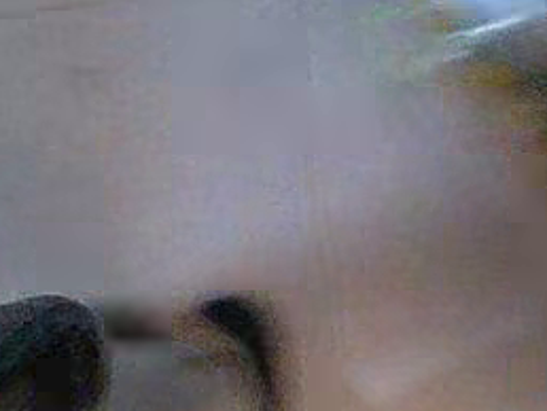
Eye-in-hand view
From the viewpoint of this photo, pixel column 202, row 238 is 61.0 cm away.
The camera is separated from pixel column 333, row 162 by 60.7 cm.
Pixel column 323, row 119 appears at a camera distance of 60.7 cm.
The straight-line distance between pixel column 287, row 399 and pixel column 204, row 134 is 19.6 cm.
